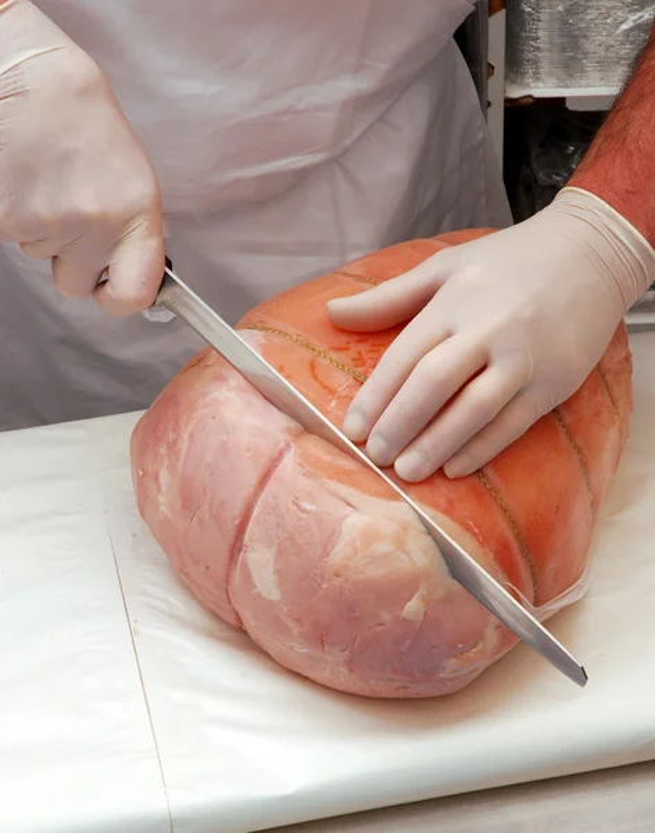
Let's figure out how wide the raw ham at 349,521 is. Give it in inches. That'd be about 10.3 inches.
Looking at this photo, what's the depth of the knife (inches)? The camera is 35.3 inches from the knife.
Tell me the distance between the raw ham at 349,521 and the knife at 329,433. Give it in inches. About 2.1 inches, straight-line.
